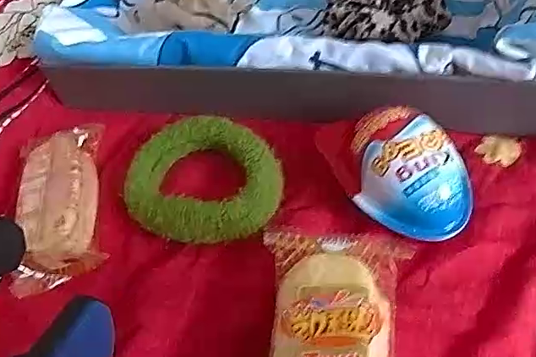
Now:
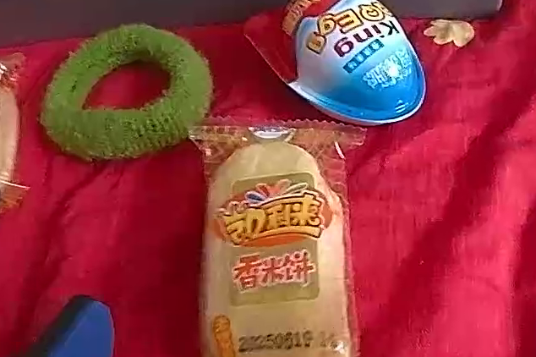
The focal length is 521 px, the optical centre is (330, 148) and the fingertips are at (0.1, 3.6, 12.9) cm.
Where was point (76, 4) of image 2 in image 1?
[157, 85]
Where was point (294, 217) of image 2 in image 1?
[350, 324]
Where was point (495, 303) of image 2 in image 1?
out of view
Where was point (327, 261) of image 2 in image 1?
out of view
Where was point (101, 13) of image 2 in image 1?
[180, 95]
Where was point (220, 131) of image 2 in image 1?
[291, 239]
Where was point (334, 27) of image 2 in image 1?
[397, 154]
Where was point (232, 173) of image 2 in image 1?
[299, 279]
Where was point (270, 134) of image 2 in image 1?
[334, 247]
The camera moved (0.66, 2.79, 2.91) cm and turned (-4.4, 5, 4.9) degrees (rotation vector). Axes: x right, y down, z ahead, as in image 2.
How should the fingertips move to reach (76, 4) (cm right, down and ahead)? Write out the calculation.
Same point in image 1: (157, 85)
Lens distortion: too large to triangulate
Depth by eye ~ 23.8 cm
Right of the camera ~ -13.1 cm
Down from the camera ~ -7.4 cm
Offset = (right, down, depth) - fingertips = (-13.1, -7.4, 23.8) - (0.1, 3.6, 12.9) = (-13.2, -11.0, 10.9) cm
Would closing now pinch that exact spot? no
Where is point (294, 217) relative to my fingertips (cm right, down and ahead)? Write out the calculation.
Same point in image 1: (350, 324)
Lens distortion: too large to triangulate
Depth by eye ~ 15.2 cm
Right of the camera = (x - centre x) * depth / focal length = (294 - 330) * 15.2 / 521 = -1.1 cm
Down from the camera = (y - centre y) * depth / focal length = (217 - 148) * 15.2 / 521 = 2.0 cm
Offset = (right, down, depth) - fingertips = (-1.1, 2.0, 15.2) - (0.1, 3.6, 12.9) = (-1.2, -1.6, 2.3) cm
Would closing now pinch that exact spot? no
